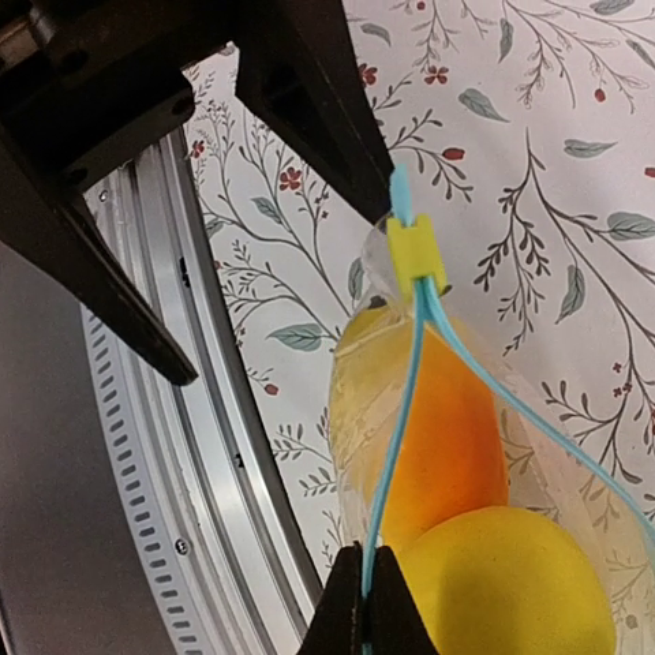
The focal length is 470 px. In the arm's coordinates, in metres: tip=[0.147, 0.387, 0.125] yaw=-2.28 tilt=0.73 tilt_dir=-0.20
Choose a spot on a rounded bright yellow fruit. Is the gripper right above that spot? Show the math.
Rounded bright yellow fruit: at (501, 580)
Spot straight below the gripper: (429, 514)
Gap right in the image ≈ 0.028 m
Gap up in the image ≈ -0.011 m
Image right, in the arm's axes = (cos(yaw), sin(yaw)) = (cos(-2.28), sin(-2.28)) = (-0.651, -0.759)
Image up, in the arm's axes = (-sin(yaw), cos(yaw)) = (0.759, -0.651)
Move = gap right × image right + gap up × image up = 0.028 × (-0.651, -0.759) + (-0.011) × (0.759, -0.651) = (-0.027, -0.014) m
Target = tip + move = (0.147, 0.387) + (-0.027, -0.014) = (0.120, 0.373) m
Distance to move = √((-0.027)² + (-0.014)²) = 0.030 m
Lined up (within 0.02 m)? 0.030 ≥ 0.02, so no
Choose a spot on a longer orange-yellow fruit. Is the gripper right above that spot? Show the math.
Longer orange-yellow fruit: at (449, 474)
Spot straight below the gripper: (429, 514)
Gap right in the image ≈ 0.007 m
Gap up in the image ≈ 0.014 m
Image right, in the arm's axes = (cos(yaw), sin(yaw)) = (cos(-2.28), sin(-2.28)) = (-0.651, -0.759)
Image up, in the arm's axes = (-sin(yaw), cos(yaw)) = (0.759, -0.651)
Move = gap right × image right + gap up × image up = 0.007 × (-0.651, -0.759) + 0.014 × (0.759, -0.651) = (0.006, -0.014) m
Target = tip + move = (0.147, 0.387) + (0.006, -0.014) = (0.153, 0.373) m
Distance to move = √(0.006² + (-0.014)²) = 0.015 m
Lined up (within 0.02 m)? 0.015 < 0.02, so yes
